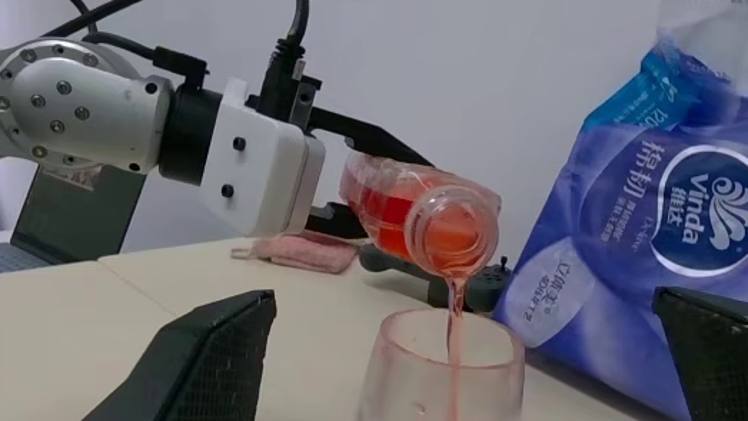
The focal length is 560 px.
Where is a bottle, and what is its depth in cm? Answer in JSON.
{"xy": [431, 218], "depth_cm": 25.4}
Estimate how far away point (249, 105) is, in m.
0.259
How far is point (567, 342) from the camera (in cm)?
56.9
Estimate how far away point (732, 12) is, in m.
0.608
